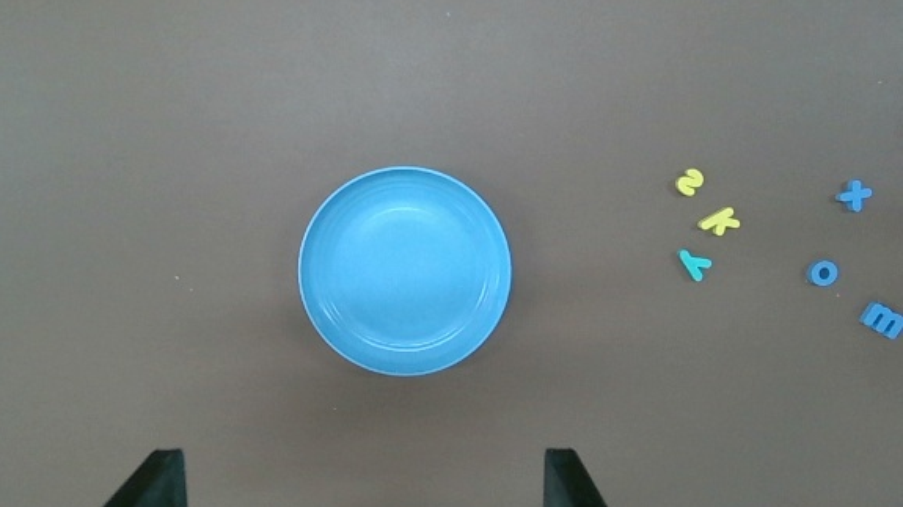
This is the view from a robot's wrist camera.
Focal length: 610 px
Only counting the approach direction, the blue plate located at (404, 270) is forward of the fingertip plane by 41.9 centimetres.
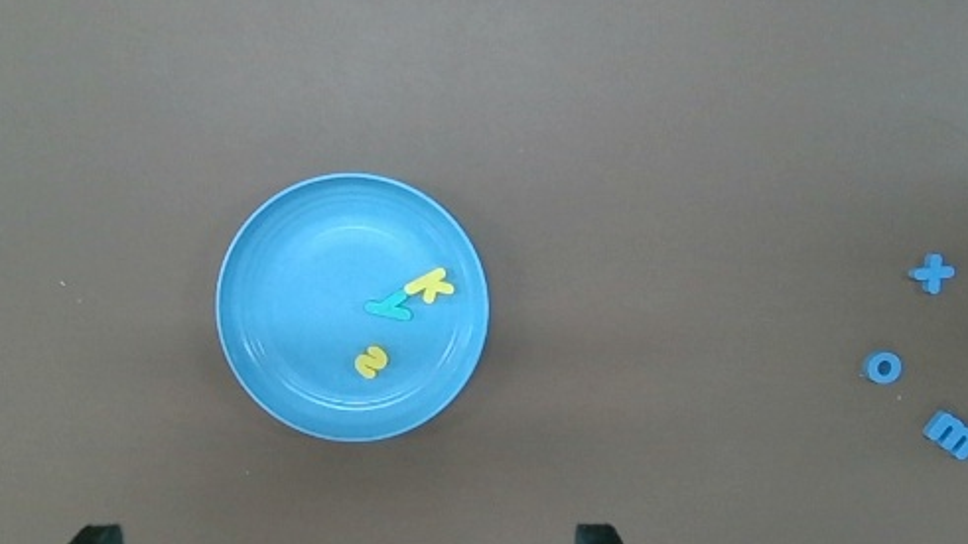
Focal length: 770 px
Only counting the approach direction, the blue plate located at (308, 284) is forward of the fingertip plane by 40.7 centimetres.
